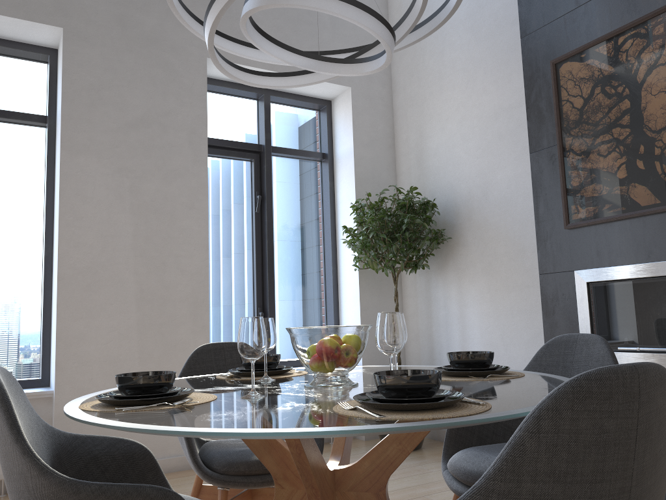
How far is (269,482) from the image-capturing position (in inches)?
85.3

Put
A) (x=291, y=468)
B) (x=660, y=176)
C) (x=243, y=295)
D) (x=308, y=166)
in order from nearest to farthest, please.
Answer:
(x=291, y=468) → (x=660, y=176) → (x=243, y=295) → (x=308, y=166)

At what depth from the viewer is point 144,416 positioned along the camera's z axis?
51.6 inches

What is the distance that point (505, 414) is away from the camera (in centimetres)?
118

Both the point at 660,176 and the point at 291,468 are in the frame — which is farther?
the point at 660,176

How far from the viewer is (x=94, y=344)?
3755 millimetres

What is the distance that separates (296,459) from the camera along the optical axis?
151cm

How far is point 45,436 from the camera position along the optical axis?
1.65m

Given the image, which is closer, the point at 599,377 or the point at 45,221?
the point at 599,377

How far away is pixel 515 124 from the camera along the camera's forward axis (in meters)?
4.02

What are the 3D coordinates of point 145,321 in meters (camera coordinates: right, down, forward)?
(-1.28, 0.49, 3.93)

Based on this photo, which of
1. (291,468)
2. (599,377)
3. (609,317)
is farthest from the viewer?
(609,317)

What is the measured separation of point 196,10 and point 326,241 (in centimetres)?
218

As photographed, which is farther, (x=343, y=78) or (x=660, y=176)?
(x=343, y=78)

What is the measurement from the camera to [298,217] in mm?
5167

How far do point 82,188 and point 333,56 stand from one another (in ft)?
7.26

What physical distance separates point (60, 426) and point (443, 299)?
2.86m

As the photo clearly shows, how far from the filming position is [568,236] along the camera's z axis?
10.6 feet

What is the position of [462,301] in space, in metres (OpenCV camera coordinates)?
(0.99, 0.40, 4.42)

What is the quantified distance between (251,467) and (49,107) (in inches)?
125

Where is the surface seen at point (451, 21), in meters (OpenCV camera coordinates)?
(0.95, -1.84, 4.63)

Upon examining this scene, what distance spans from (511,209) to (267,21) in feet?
8.15

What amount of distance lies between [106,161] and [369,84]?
2399 millimetres
